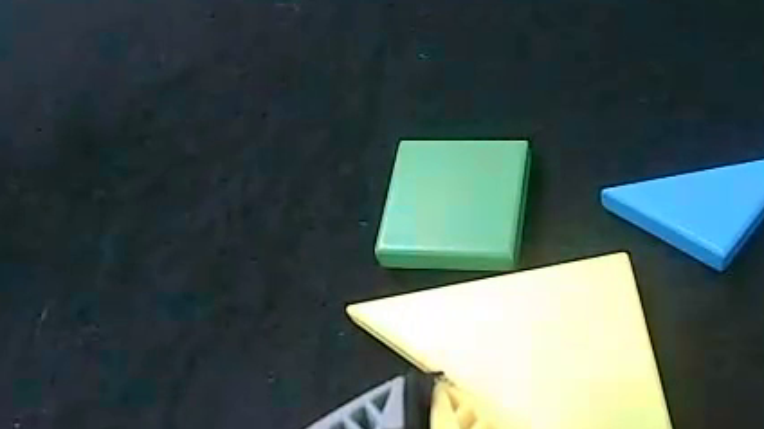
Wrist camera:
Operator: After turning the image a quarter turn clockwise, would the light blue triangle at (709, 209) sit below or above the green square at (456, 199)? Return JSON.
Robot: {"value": "below"}
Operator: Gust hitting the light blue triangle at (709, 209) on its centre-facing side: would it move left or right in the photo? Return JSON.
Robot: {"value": "right"}
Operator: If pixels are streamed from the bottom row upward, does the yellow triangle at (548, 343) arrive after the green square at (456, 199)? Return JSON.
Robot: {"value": "no"}
